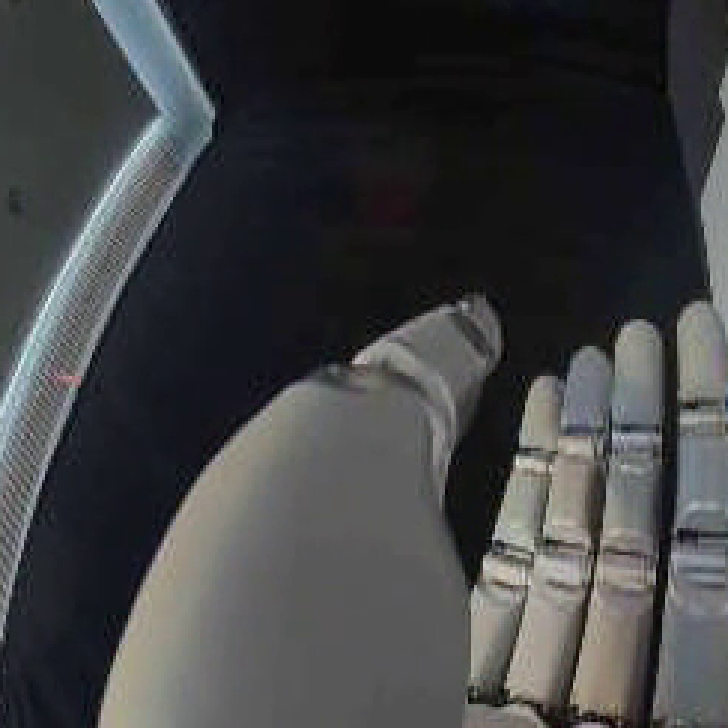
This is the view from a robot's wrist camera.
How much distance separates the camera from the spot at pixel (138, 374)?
1.21 metres
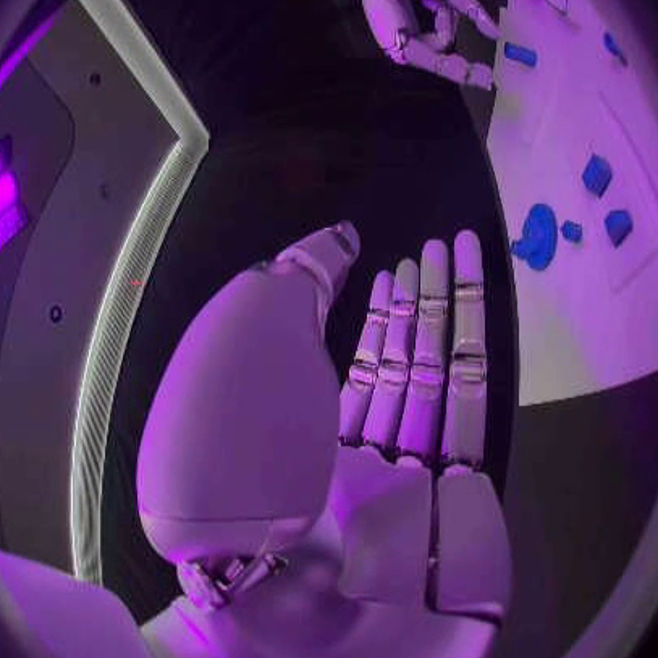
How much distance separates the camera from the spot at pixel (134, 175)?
1.01 metres
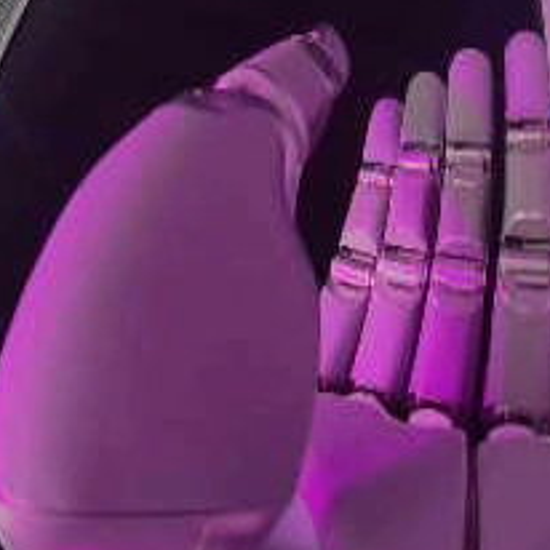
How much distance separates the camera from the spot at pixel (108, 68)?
0.91 metres
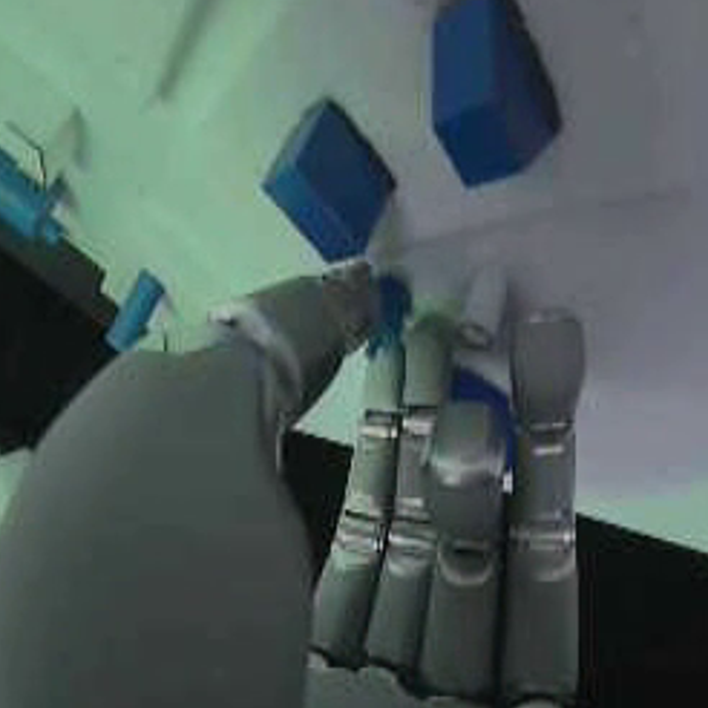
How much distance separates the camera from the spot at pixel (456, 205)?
0.08 metres
